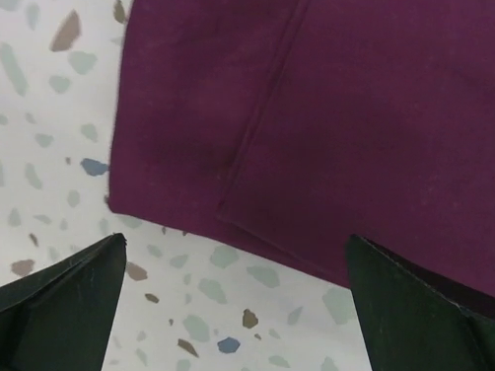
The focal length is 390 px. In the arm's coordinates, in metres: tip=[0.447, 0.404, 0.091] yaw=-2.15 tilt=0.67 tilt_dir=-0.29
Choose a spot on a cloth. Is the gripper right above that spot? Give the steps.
Cloth: at (391, 124)
Going straight down, the gripper lands at: (257, 207)
Gap right in the image: about 0.061 m
Gap up in the image: about 0.042 m
Image right, in the arm's axes = (cos(yaw), sin(yaw)) = (cos(-2.15), sin(-2.15)) = (-0.547, -0.837)
Image up, in the arm's axes = (-sin(yaw), cos(yaw)) = (0.837, -0.547)
Move = gap right * image right + gap up * image up = 0.061 * (-0.547, -0.837) + 0.042 * (0.837, -0.547) = (0.002, -0.074) m
Target = tip + move = (0.447, 0.404) + (0.002, -0.074) = (0.449, 0.330) m
Length of the move = sqrt(0.002^2 + (-0.074)^2) = 0.074 m
Lined up (within 0.02 m)? 0.074 >= 0.02, so no
